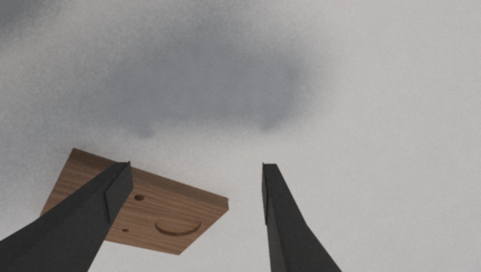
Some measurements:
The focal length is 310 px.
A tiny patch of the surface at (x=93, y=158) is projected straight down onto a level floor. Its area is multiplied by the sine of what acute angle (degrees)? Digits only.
0
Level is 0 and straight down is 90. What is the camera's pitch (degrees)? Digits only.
46
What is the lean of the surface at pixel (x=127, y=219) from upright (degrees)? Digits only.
90
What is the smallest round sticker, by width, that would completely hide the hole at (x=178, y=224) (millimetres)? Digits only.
35
